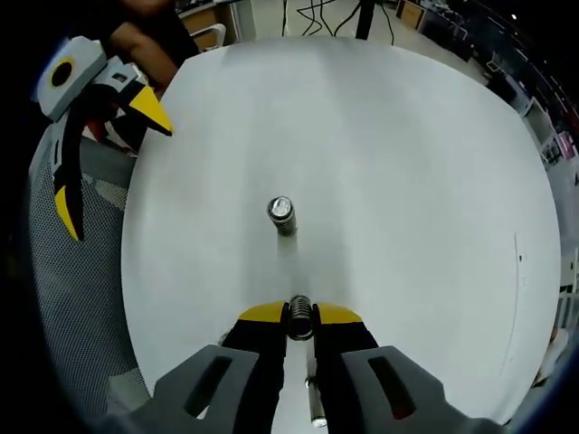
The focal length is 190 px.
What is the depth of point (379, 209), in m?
0.166
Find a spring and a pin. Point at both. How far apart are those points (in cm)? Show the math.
Spring: at (298, 318), depth ≈ 10.1 cm
Pin: at (281, 215), depth ≈ 10.6 cm
Offset across the image ≈ 6.0 cm
Depth offset = 10.6 - 10.1 = 0.5 cm
Distance = √(offset across the image² + depth offset²) = √(6.0² + 0.5²) = 6.0 cm
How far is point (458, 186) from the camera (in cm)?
17.2
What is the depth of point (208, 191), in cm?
17.3
